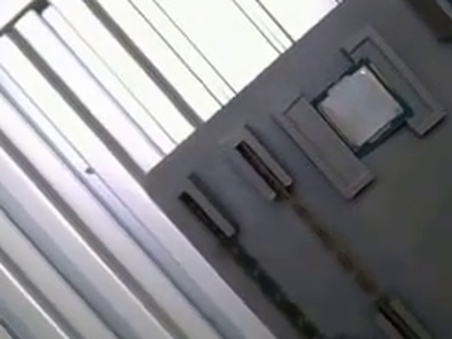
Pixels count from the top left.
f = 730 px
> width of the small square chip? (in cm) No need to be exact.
3 centimetres
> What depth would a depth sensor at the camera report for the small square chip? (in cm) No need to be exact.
35 centimetres
